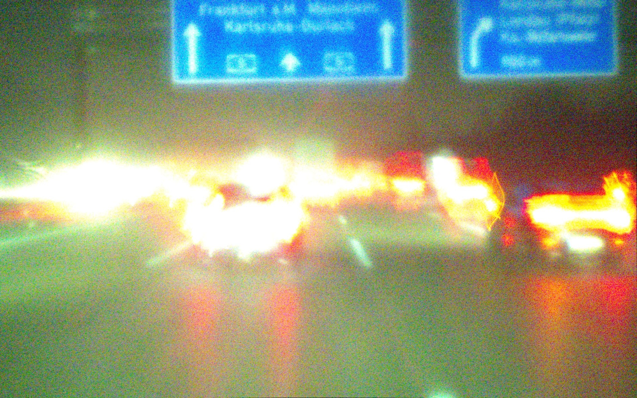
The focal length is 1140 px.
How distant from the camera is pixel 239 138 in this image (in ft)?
144

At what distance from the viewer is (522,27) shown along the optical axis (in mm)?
43610

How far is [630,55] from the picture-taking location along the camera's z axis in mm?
43451

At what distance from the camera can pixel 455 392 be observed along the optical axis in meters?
8.03

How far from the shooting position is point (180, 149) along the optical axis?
144 feet

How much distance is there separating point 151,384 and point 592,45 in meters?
37.9

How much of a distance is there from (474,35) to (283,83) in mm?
7524

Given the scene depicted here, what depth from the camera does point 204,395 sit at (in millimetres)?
7983

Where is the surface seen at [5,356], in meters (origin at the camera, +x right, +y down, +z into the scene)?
(-2.66, 1.37, 9.73)

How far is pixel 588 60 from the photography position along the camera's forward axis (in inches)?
1716

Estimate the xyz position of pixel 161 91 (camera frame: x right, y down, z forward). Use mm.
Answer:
(-5950, -3947, 43731)

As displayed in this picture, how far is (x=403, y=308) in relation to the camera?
513 inches

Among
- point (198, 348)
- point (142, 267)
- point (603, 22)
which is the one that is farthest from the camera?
point (603, 22)

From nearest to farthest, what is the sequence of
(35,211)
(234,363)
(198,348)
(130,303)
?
(234,363) → (198,348) → (130,303) → (35,211)

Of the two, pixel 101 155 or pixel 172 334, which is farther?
pixel 101 155

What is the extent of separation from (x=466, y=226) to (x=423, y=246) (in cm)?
184

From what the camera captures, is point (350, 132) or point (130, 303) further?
point (350, 132)

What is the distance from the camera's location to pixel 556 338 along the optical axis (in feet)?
36.0

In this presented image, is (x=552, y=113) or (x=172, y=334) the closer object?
(x=172, y=334)

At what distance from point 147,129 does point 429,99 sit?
10.9 metres

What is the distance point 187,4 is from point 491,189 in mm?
18660

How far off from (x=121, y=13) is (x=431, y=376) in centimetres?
3637

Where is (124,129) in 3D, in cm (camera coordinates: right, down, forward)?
(-736, -251, 4361)
